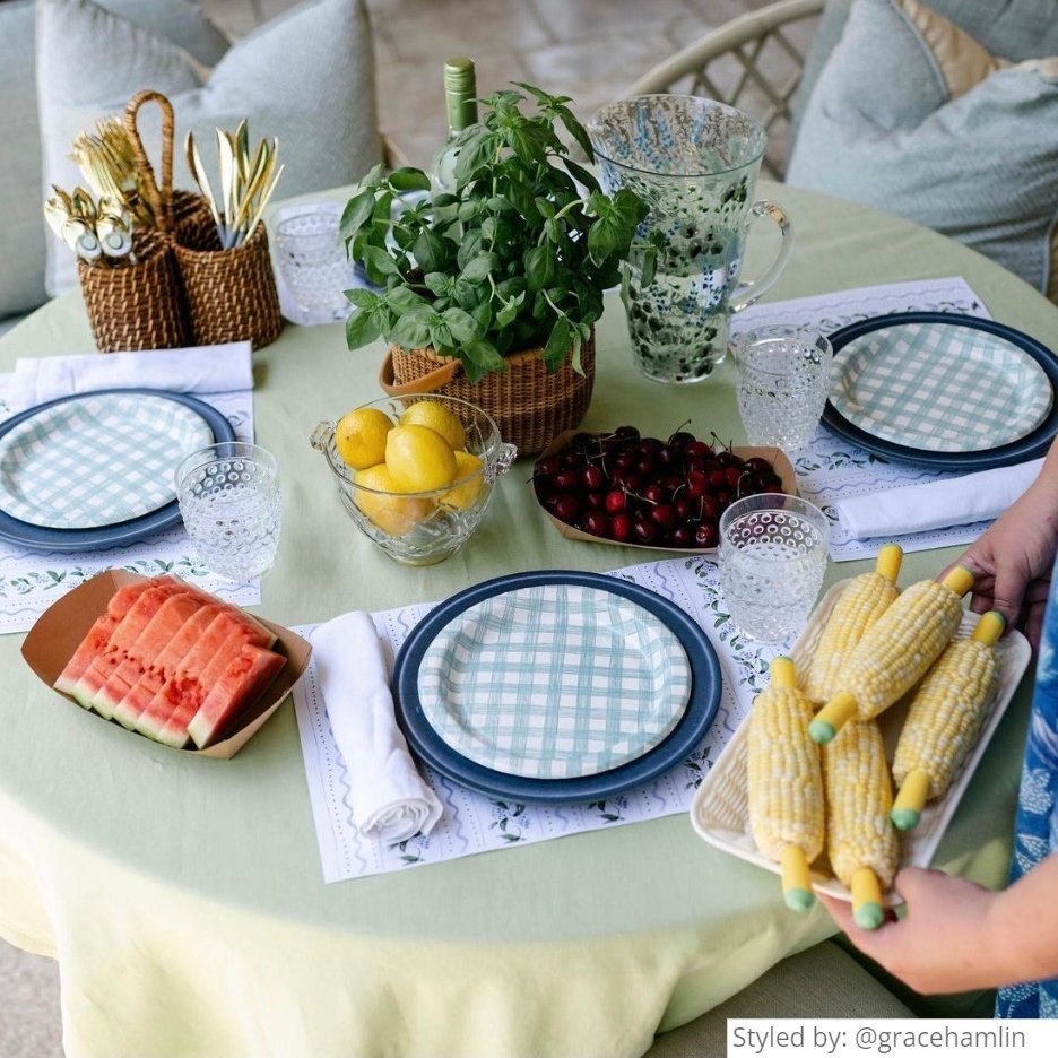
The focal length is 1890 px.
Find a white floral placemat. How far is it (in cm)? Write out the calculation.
Position in the image: (510, 815)
Edges: (317, 832), (781, 649)
Span in pixels = √((781 - 317)² + (832 - 649)²) = 499 px
True span ≈ 38.7 cm
Distance = focal length × true span / span in pixels = 1890 × 38.7 / 499 = 146.6 cm
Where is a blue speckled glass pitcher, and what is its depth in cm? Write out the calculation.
Position in the image: (685, 224)
Edges: (678, 95), (694, 380)
Span in pixels = √((694 - 678)² + (380 - 95)²) = 285 px
True span ≈ 28.1 cm
Distance = focal length × true span / span in pixels = 1890 × 28.1 / 285 = 186.3 cm
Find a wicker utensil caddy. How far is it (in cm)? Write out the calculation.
Position in the image: (179, 269)
Edges: (129, 102), (201, 344)
Span in pixels = √((201 - 129)² + (344 - 102)²) = 252 px
True span ≈ 25.7 cm
Distance = focal length × true span / span in pixels = 1890 × 25.7 / 252 = 192.8 cm
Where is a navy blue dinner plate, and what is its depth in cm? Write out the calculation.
Position in the image: (557, 787)
Edges: (395, 701), (718, 692)
Span in pixels = √((718 - 395)² + (701 - 692)²) = 323 px
True span ≈ 25.7 cm
Distance = focal length × true span / span in pixels = 1890 × 25.7 / 323 = 150.4 cm
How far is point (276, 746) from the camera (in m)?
1.51
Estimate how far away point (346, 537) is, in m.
1.72
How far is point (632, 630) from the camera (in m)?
1.58
